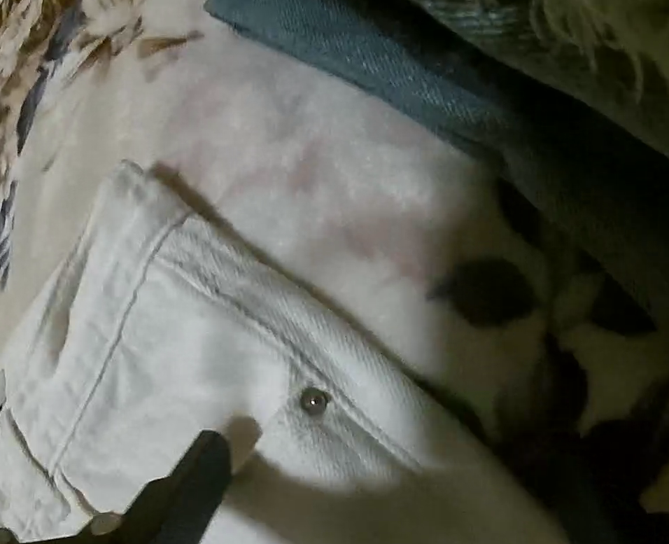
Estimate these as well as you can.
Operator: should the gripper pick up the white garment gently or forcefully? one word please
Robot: gently
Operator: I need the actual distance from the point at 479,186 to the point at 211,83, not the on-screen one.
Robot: approximately 3.5in
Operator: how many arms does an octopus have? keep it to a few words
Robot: eight arms
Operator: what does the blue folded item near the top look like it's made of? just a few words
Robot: denim, by the look of it
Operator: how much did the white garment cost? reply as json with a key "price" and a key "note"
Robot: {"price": null, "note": "can't tell the price from a photo"}
